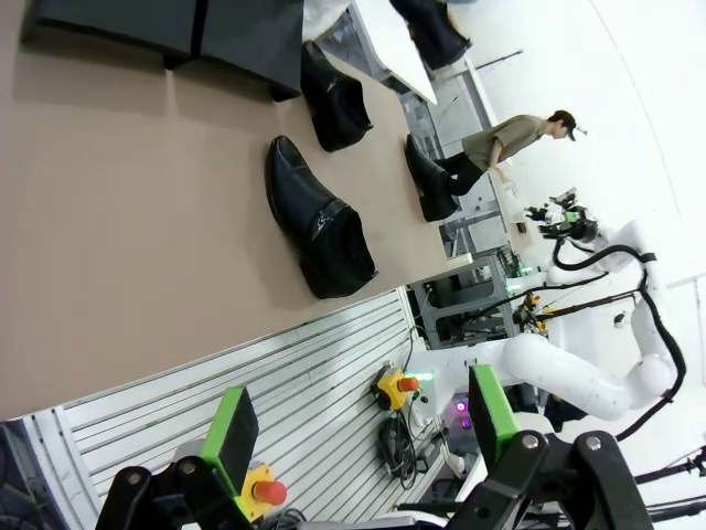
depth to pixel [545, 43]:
348.3 cm.
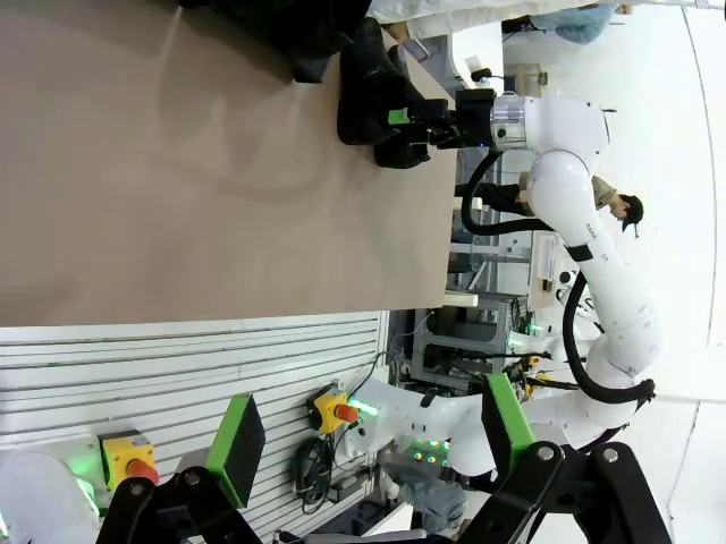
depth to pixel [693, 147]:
323.1 cm.
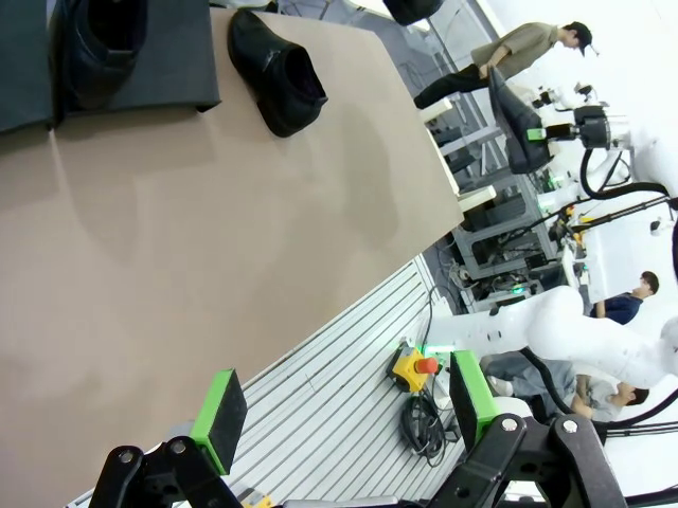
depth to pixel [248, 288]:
50.5 cm.
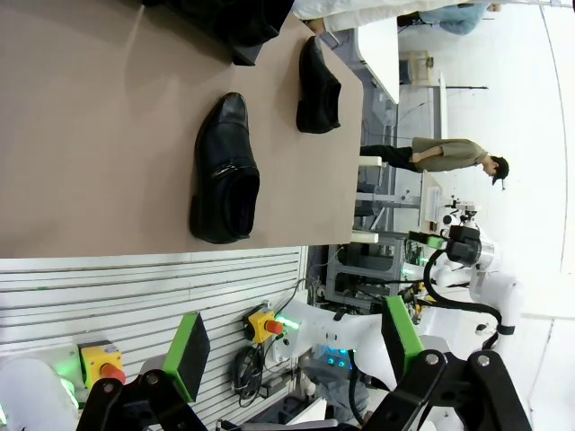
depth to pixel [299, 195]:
82.6 cm.
